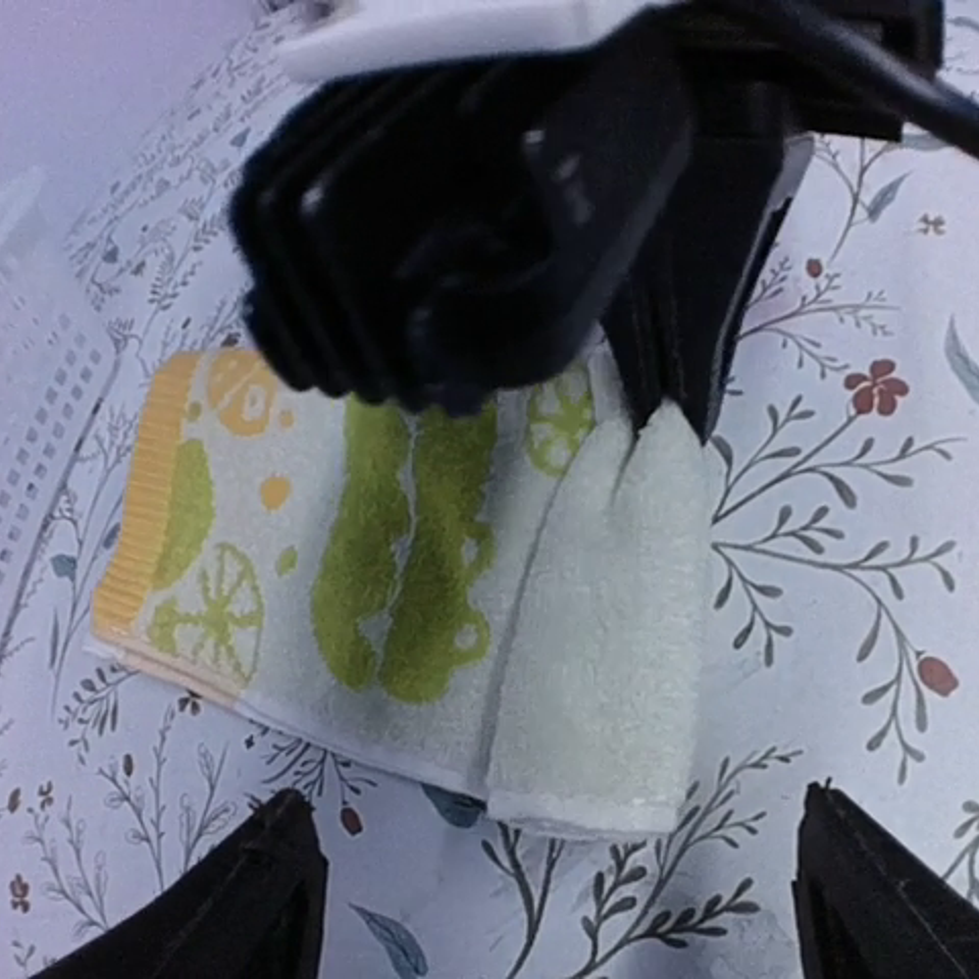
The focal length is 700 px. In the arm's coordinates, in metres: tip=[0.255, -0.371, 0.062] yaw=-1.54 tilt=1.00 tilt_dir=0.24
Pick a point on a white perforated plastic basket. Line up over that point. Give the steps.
White perforated plastic basket: at (13, 355)
Going straight down, the gripper lands at: (598, 833)
Gap right in the image: about -0.241 m
Gap up in the image: about 0.161 m
Image right, in the arm's axes = (cos(yaw), sin(yaw)) = (cos(-1.54), sin(-1.54)) = (0.031, -1.000)
Image up, in the arm's axes = (-sin(yaw), cos(yaw)) = (1.000, 0.031)
Move = gap right * image right + gap up * image up = -0.241 * (0.031, -1.000) + 0.161 * (1.000, 0.031) = (0.154, 0.246) m
New position = tip + move = (0.255, -0.371) + (0.154, 0.246) = (0.409, -0.125) m
Length of the move = sqrt(0.154^2 + 0.246^2) = 0.290 m
Lined up to begin with (within 0.02 m)? 0.290 >= 0.02, so no
